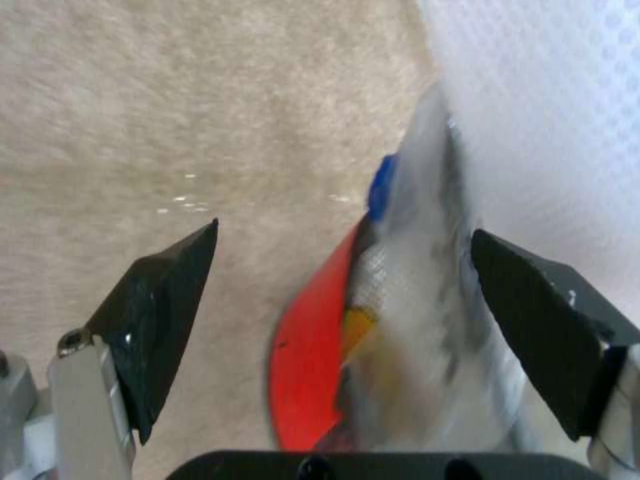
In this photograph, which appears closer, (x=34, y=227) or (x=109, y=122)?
(x=34, y=227)

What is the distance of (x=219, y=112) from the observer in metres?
0.41

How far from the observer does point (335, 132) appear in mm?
506

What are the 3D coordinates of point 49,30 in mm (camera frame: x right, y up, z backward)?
(-272, 157, -329)

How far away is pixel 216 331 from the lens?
0.33 m

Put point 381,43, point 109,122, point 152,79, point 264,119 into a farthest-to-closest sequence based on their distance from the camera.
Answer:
1. point 381,43
2. point 264,119
3. point 152,79
4. point 109,122

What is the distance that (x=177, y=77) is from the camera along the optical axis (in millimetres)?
390

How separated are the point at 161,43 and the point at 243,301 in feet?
0.84

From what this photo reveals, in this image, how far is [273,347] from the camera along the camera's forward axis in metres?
0.35

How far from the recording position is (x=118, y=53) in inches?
14.17

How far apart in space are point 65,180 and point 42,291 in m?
0.08

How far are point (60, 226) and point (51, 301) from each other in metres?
0.05

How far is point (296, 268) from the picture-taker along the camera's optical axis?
39.7 cm

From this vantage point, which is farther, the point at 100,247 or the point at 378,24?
the point at 378,24

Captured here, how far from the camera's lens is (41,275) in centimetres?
26.7

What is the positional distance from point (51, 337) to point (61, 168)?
0.381ft

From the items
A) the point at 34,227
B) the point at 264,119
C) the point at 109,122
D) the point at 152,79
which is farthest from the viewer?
the point at 264,119

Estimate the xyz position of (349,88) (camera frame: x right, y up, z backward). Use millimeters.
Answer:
(52, 191, -558)

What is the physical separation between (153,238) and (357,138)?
330 millimetres

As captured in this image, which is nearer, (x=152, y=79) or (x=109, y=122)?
(x=109, y=122)

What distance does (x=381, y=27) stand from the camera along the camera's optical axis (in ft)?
2.23

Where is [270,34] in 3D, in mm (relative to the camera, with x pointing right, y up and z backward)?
(-74, 232, -497)
